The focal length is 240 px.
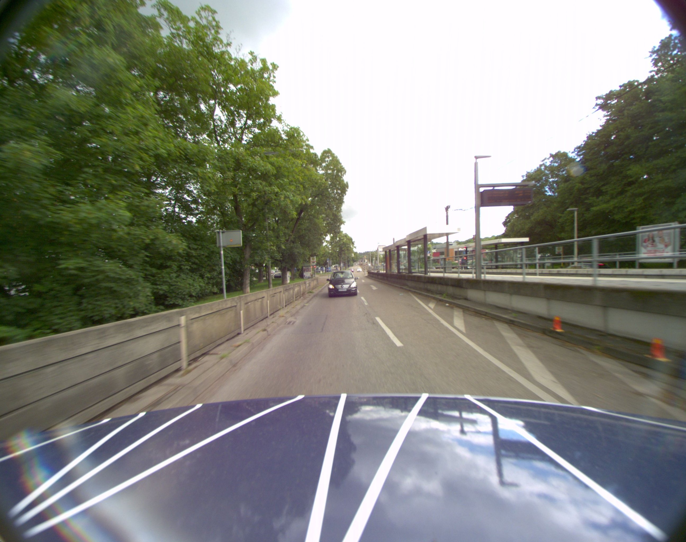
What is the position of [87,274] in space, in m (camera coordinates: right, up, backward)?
(-5.20, -0.02, -4.87)

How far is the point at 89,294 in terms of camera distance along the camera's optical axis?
567 cm

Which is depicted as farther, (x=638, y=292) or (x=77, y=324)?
(x=77, y=324)

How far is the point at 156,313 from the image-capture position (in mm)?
8385

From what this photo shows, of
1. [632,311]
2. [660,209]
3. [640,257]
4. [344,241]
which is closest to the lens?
[632,311]

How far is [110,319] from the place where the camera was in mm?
5758

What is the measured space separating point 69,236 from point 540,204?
139 feet

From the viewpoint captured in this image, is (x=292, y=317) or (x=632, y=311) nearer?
(x=632, y=311)

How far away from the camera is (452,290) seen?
10.3 meters

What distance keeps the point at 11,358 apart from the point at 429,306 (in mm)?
11031

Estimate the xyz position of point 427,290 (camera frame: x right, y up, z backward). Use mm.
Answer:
(4630, -925, -13495)

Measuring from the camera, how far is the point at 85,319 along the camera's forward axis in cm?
537

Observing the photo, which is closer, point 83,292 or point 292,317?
point 83,292

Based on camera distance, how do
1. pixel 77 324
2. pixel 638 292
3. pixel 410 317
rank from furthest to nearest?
pixel 410 317
pixel 77 324
pixel 638 292

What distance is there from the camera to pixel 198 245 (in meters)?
11.5

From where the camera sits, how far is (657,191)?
17.4 meters

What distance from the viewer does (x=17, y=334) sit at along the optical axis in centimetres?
548

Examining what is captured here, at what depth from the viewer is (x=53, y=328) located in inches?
196

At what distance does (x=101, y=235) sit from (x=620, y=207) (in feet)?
101

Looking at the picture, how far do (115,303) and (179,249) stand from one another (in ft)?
7.06

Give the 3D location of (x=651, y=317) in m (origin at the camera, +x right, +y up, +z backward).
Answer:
(4.52, -0.65, -3.55)

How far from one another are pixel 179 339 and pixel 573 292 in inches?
295

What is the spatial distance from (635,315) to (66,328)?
10.4 metres
